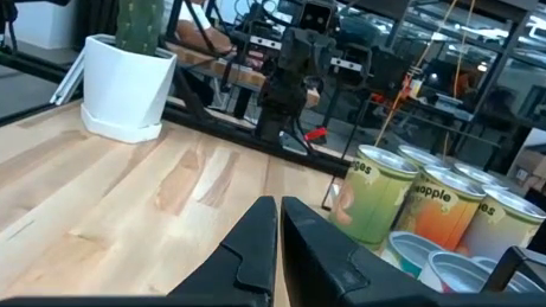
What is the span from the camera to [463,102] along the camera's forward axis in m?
3.83

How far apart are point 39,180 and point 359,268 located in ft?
1.42

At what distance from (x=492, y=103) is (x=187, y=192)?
4.21m

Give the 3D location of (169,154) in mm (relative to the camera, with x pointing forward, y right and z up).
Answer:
(581, -159, -2)

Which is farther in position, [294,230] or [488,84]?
[488,84]

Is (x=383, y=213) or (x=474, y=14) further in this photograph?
(x=474, y=14)

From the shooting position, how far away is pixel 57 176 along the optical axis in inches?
16.72

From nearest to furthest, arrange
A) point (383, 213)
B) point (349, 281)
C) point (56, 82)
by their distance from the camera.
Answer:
point (349, 281) → point (383, 213) → point (56, 82)

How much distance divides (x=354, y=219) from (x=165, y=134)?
1.240ft

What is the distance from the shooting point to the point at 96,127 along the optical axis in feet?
1.85

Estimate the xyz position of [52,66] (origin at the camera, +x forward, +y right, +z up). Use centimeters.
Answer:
(76.7, -45.9, 18.0)

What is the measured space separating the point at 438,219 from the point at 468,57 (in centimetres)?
385.8

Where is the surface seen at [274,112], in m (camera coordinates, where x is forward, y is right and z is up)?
(0.733, 0.001, 0.079)

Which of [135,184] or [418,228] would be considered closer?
[418,228]

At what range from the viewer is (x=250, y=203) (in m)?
0.53

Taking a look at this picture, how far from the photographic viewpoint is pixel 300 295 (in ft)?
0.27

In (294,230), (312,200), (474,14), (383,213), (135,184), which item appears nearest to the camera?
(294,230)

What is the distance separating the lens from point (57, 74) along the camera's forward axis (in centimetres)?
74.7

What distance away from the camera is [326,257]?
0.231ft

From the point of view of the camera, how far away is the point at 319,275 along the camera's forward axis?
6.8 cm

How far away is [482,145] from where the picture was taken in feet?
12.98

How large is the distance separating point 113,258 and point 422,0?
3773 mm

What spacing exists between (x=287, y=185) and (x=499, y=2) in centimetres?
394.1
